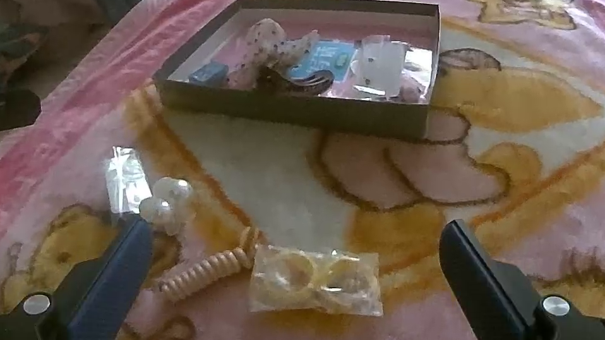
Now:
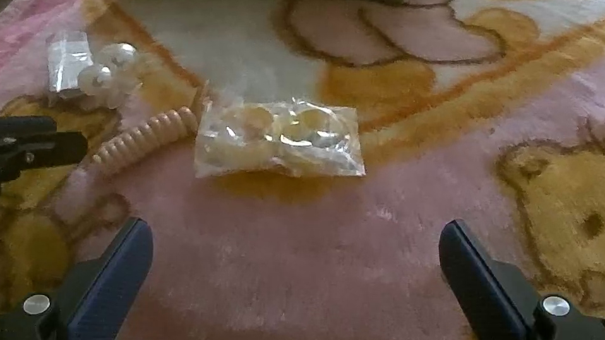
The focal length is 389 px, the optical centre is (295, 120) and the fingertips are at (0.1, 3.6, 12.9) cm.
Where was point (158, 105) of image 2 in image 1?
[211, 238]
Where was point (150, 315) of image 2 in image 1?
out of view
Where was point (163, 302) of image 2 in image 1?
out of view
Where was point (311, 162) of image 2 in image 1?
[341, 304]
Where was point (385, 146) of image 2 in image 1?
[400, 288]
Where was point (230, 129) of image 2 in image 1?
[278, 274]
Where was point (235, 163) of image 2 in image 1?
[283, 303]
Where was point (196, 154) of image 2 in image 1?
[251, 293]
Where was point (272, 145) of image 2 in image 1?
[312, 290]
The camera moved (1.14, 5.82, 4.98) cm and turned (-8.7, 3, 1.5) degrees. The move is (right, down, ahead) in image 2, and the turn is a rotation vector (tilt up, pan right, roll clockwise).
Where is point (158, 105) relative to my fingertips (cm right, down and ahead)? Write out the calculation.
Match in image 1: (211, 238)
Lens distortion: too large to triangulate
Depth by eye ≈ 24.1 cm
Right of the camera ≈ -8.9 cm
Down from the camera ≈ -0.9 cm
Offset = (right, down, depth) - fingertips = (-8.9, -0.9, 24.1) - (0.1, 3.6, 12.9) = (-9.0, -4.5, 11.2) cm
Between the fingers? no
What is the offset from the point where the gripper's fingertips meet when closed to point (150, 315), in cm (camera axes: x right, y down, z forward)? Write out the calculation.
Match in image 1: out of view, so can't triangulate
Depth by eye ≈ 15.3 cm
Right of the camera ≈ -6.6 cm
Down from the camera ≈ 8.9 cm
Offset = (right, down, depth) - fingertips = (-6.6, 8.9, 15.3) - (0.1, 3.6, 12.9) = (-6.7, 5.3, 2.4) cm
Between the fingers? no
